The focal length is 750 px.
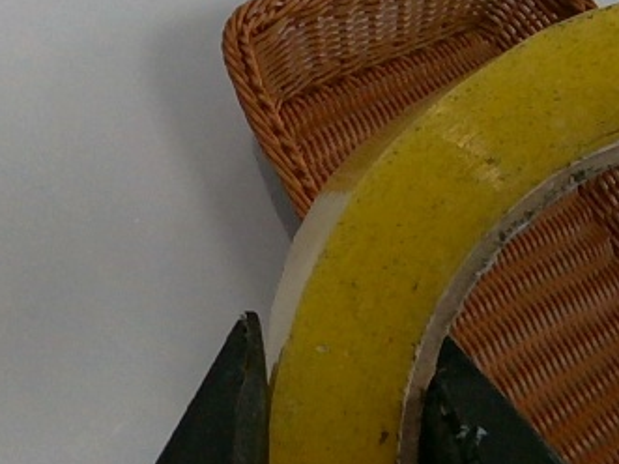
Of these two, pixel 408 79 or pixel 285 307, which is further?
pixel 408 79

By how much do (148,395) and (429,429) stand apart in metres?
0.304

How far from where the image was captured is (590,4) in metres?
0.459

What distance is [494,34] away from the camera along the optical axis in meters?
0.500

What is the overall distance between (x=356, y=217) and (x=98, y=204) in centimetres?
32.9

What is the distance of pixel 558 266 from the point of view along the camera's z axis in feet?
1.467

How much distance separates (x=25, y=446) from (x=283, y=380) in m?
0.299

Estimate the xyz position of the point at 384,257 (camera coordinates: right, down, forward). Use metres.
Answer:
(0.008, 0.003, 0.086)

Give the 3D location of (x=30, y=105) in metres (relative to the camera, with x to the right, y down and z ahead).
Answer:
(-0.154, -0.070, 0.400)

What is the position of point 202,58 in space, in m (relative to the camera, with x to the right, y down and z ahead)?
(-0.064, -0.104, 0.440)

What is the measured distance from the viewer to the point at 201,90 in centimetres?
43.3

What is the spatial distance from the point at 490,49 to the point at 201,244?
240 mm

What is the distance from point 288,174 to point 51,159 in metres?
0.133

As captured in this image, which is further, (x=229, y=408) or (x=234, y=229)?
(x=234, y=229)

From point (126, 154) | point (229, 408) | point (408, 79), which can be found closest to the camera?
point (229, 408)

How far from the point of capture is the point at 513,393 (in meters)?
0.407

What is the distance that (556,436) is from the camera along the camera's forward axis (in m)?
0.407

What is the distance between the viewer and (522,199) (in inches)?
3.44

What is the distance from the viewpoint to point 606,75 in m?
0.088

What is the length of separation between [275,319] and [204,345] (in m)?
0.296

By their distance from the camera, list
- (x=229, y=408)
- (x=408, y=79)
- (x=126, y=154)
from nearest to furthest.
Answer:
(x=229, y=408), (x=126, y=154), (x=408, y=79)

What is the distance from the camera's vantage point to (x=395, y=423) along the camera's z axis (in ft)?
0.276
